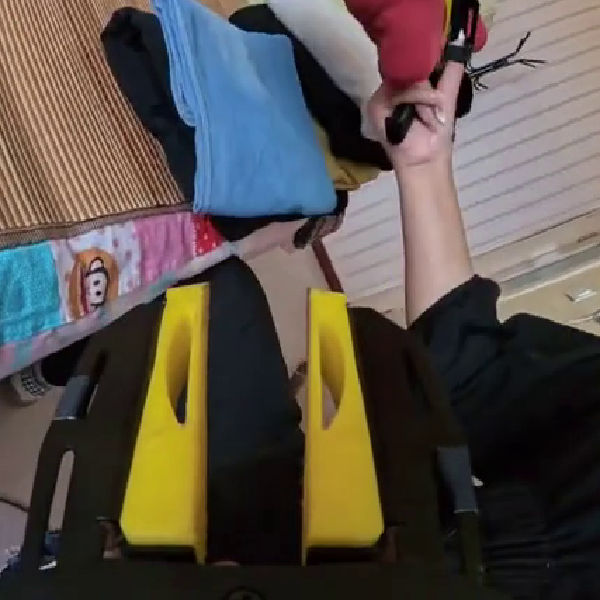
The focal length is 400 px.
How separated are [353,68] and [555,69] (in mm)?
2399

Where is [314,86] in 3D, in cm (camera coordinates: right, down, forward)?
(2.9, -35.9, 61.1)

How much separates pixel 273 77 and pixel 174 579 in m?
0.603

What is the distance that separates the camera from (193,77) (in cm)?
40.8

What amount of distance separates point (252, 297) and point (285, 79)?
33.4 centimetres

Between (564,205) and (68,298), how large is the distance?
2.884 metres

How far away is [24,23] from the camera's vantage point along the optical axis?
0.303 m

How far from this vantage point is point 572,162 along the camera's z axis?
219.8cm

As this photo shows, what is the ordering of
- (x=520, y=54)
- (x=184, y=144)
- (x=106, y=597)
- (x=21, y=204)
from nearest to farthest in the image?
(x=106, y=597), (x=21, y=204), (x=184, y=144), (x=520, y=54)

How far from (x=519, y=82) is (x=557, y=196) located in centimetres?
77.9

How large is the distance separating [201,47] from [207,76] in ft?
0.166

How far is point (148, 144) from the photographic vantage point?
1.426 feet

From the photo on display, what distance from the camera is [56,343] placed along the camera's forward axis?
0.304m

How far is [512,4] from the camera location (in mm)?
1938

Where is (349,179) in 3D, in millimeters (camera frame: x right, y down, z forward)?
(92, -221, 705)

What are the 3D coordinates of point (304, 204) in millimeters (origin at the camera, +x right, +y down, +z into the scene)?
(7, -129, 527)

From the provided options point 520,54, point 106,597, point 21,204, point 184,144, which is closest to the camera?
point 106,597

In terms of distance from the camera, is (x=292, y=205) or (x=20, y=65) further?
(x=292, y=205)

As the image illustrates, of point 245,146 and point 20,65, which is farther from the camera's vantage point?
point 245,146

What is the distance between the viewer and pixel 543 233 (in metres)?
2.376

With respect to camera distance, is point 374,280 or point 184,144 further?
point 374,280

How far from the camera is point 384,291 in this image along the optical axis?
2.720 m

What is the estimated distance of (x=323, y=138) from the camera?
0.628 m
